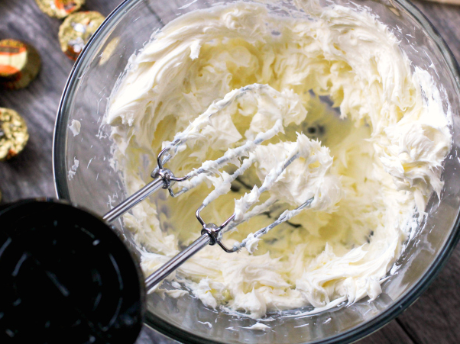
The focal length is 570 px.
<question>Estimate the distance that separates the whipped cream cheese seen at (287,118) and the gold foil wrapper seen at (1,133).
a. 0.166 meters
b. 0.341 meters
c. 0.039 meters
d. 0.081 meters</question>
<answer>a</answer>
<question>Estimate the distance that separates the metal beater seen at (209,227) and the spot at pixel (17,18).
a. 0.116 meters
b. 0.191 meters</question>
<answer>b</answer>
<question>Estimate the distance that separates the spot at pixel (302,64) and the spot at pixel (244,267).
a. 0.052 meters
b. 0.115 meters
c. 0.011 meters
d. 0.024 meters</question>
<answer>b</answer>
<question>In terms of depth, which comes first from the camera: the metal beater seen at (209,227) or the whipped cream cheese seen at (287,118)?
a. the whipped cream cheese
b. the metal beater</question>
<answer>b</answer>
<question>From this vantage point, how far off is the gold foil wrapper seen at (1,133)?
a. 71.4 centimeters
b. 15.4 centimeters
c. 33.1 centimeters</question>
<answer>c</answer>
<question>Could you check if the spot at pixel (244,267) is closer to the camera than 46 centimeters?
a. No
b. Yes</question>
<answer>b</answer>
